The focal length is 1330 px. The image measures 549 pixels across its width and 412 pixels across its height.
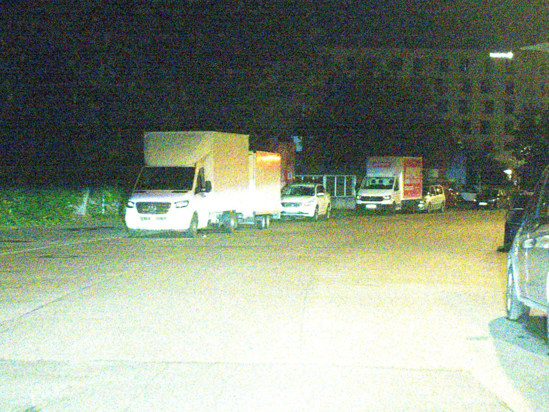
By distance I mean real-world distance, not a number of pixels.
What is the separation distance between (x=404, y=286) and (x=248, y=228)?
70.3 feet

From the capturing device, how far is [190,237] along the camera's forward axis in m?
38.1

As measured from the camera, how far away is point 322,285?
2183 cm

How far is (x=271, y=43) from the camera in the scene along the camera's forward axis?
58.5 m

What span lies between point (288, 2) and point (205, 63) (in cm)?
1019

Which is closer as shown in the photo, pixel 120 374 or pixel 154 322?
pixel 120 374

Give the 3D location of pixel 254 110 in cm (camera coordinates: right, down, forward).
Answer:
(-86, -400, 5588)

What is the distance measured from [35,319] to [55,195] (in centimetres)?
2833

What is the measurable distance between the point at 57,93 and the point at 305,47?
14109mm

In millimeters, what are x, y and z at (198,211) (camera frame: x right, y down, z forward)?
(-2165, 145, 38030)

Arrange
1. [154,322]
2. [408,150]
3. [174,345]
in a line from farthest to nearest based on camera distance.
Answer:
[408,150] > [154,322] > [174,345]

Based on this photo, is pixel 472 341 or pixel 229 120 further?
pixel 229 120

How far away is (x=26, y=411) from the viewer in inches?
362

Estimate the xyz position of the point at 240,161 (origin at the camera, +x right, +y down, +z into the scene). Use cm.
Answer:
(-107, -141, 4174)

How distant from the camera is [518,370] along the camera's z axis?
1212 cm

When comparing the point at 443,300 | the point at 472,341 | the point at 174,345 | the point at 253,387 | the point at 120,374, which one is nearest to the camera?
the point at 253,387

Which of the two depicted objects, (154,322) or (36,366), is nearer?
(36,366)

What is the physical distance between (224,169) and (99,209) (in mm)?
8568

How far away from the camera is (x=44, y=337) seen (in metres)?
13.7

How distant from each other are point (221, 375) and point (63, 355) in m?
1.92

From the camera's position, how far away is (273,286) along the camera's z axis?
21.4 m

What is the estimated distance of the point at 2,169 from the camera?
4245 cm

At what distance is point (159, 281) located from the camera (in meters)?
21.9
